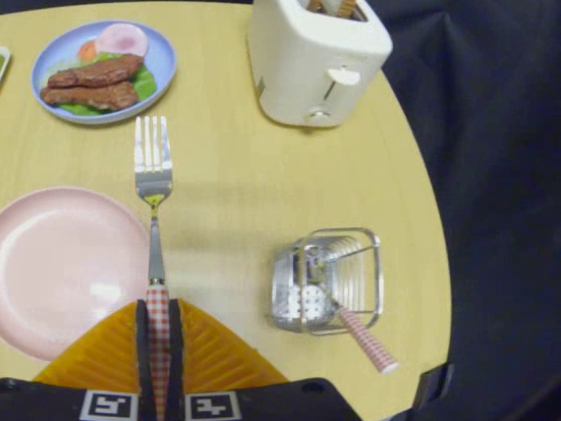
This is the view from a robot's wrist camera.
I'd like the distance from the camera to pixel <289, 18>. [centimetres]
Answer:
28.1 centimetres
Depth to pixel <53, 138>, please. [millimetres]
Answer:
320 millimetres
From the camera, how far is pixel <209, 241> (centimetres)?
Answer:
33.9 centimetres
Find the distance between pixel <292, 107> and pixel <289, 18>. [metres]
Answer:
0.129 metres
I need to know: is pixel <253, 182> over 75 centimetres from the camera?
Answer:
nope
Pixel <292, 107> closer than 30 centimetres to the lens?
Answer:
nope
